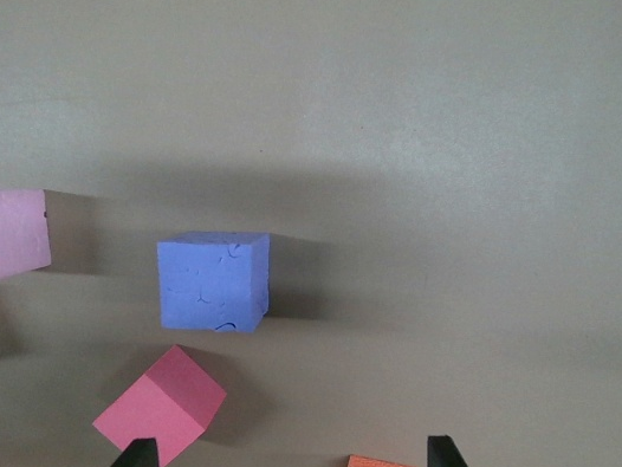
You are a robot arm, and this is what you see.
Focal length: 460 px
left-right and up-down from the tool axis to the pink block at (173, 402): Left 9 centimetres, then down 5 centimetres.
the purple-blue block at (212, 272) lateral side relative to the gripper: Left.
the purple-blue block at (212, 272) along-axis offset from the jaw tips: 14 centimetres.
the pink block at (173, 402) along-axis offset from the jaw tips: 15 centimetres.
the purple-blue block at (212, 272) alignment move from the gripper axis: Left 6 centimetres, then up 5 centimetres.
